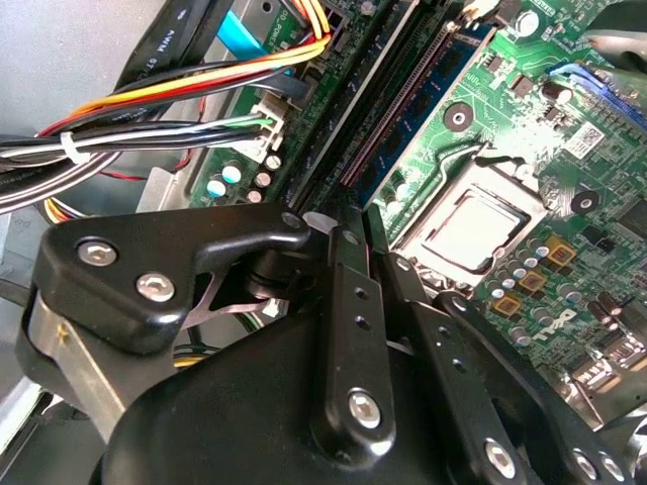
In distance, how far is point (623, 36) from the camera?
107 millimetres

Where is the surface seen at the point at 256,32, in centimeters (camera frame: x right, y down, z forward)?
(-2.5, -7.8, 15.1)

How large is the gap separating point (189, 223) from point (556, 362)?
234 millimetres

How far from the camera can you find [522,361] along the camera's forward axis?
0.107m

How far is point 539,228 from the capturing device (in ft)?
0.605

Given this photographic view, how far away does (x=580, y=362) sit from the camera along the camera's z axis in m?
0.233

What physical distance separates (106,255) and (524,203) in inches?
6.49

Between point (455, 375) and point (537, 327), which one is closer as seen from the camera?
point (455, 375)

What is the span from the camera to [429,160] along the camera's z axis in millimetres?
170

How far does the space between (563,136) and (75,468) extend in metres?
0.275

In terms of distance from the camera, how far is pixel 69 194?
19.2 centimetres

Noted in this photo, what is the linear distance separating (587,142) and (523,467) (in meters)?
0.146

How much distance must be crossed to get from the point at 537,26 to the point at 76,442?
0.930ft

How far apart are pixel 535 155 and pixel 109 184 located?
19.4 centimetres

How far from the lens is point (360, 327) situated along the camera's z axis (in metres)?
0.084

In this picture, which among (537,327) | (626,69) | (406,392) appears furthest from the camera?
(537,327)

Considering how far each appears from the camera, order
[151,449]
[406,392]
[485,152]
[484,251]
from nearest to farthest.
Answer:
[151,449] < [406,392] < [485,152] < [484,251]

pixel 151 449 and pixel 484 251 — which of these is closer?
pixel 151 449

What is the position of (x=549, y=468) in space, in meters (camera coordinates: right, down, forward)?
(0.046, 0.047, 0.081)

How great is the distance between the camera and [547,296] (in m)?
0.208

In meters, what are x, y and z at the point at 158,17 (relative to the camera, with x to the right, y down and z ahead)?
(-0.039, -0.053, 0.095)

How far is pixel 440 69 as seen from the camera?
0.468ft

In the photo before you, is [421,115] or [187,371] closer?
[187,371]
